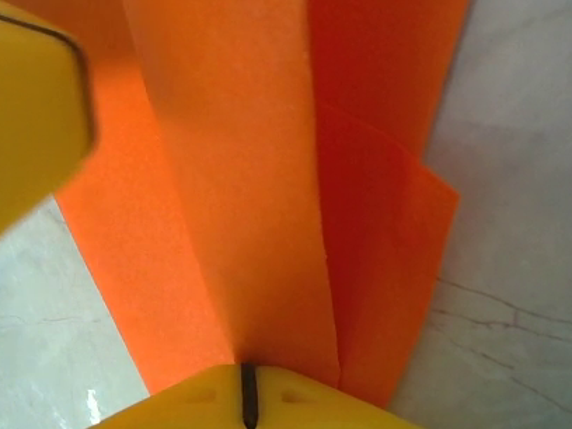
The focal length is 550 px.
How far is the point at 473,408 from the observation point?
7.6 centimetres

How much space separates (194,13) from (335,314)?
0.152ft

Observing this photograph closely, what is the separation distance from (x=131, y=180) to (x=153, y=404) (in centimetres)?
3.7

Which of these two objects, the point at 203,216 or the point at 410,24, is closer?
the point at 410,24

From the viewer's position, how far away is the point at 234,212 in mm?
81

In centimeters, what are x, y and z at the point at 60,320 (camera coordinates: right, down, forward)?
(-5.1, 2.4, 12.1)

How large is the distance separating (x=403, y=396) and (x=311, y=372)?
0.045 ft

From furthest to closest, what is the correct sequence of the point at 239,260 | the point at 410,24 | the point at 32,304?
the point at 32,304 > the point at 239,260 > the point at 410,24

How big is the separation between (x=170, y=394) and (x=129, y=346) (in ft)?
0.10

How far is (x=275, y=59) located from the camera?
70 mm

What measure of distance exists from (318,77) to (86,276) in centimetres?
6.9

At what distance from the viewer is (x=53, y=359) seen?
12.7cm

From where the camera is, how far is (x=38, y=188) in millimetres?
56

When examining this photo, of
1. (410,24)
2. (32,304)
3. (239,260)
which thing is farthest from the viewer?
(32,304)

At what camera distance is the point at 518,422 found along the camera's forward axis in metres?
0.07

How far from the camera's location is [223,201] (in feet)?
0.27

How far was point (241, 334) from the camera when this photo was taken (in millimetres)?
90

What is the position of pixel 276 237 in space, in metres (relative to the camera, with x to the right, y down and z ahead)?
(-0.001, 0.003, 0.080)

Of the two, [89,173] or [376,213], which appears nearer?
[376,213]

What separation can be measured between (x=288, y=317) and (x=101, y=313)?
48 mm

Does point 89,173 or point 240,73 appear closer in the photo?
point 240,73

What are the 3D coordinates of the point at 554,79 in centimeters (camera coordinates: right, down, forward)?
(2.8, -1.4, 5.9)

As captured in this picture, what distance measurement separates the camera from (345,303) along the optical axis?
3.10 inches
